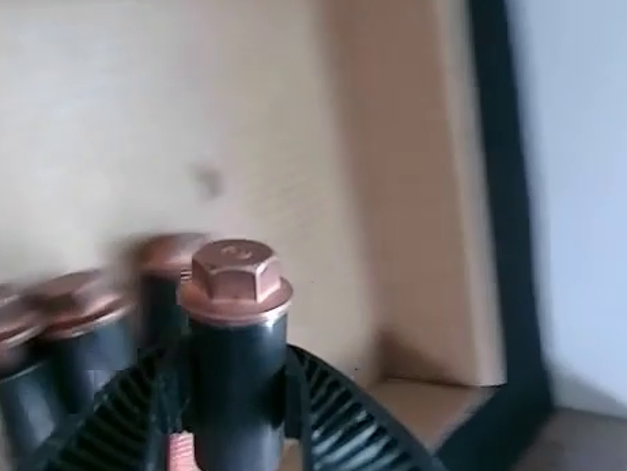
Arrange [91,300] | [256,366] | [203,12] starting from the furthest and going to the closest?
[203,12]
[91,300]
[256,366]

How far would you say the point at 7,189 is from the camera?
15.3 cm

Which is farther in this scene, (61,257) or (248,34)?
(248,34)

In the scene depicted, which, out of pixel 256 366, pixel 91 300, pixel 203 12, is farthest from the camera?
pixel 203 12

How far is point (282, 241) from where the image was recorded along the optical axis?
0.23m

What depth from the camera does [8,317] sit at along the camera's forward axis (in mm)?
146

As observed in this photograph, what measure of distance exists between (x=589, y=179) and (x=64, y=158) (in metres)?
0.29

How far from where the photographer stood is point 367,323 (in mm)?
274

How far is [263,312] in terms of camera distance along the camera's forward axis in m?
0.11

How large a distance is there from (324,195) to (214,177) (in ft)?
0.19

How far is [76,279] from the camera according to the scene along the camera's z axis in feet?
0.53

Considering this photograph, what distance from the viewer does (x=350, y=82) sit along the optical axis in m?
0.26

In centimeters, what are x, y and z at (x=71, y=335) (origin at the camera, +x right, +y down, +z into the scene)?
(-6.0, 2.5, 14.9)

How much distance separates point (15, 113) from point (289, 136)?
10.6 centimetres

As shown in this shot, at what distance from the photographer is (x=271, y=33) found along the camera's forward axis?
23.0 cm

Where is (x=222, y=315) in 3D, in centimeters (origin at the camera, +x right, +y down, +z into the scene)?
(-1.6, 1.4, 10.9)

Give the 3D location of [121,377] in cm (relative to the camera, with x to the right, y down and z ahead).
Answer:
(-3.6, 2.6, 11.2)

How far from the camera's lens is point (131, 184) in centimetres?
18.3

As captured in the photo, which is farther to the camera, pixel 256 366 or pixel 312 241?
pixel 312 241

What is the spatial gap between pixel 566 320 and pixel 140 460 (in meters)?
0.33

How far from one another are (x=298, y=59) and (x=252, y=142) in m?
0.04

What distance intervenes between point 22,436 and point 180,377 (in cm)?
5.6

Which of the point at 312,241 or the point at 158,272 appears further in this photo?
the point at 312,241
